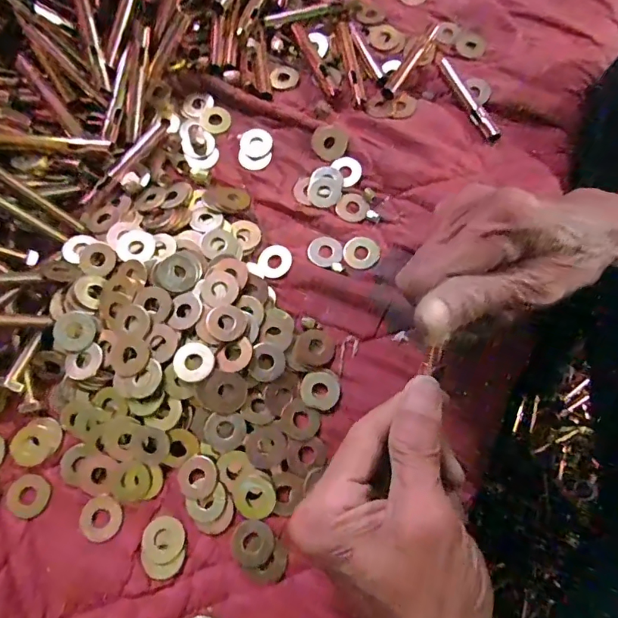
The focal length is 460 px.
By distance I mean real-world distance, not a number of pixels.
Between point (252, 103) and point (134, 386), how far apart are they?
0.775 ft

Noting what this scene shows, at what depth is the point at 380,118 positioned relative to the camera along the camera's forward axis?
0.363 meters

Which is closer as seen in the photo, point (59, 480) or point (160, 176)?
point (59, 480)

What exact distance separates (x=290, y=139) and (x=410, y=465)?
0.266 metres

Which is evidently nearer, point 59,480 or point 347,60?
point 59,480

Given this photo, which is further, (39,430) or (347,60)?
(347,60)

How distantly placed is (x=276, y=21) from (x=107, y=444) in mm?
358

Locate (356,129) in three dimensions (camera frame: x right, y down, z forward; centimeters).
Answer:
(3.7, -13.8, 35.9)

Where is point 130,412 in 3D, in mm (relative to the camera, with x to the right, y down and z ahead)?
(-108, 63, 281)

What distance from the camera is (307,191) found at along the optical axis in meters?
0.348

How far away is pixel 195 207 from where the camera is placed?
339 millimetres

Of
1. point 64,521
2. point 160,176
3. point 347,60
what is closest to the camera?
point 64,521

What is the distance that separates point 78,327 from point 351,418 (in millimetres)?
182

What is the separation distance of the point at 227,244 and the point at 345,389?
0.129m

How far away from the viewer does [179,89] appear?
0.388 m

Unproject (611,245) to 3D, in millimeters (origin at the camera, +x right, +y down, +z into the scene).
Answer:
(159, -33, 242)

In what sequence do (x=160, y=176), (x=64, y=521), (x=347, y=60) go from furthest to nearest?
(x=347, y=60)
(x=160, y=176)
(x=64, y=521)

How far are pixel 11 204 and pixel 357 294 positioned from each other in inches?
9.41

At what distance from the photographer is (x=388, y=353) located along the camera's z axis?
0.999 feet

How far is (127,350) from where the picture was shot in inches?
11.30

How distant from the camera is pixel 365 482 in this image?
8.05 inches

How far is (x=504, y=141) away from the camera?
359 mm

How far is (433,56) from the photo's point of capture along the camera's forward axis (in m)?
0.389
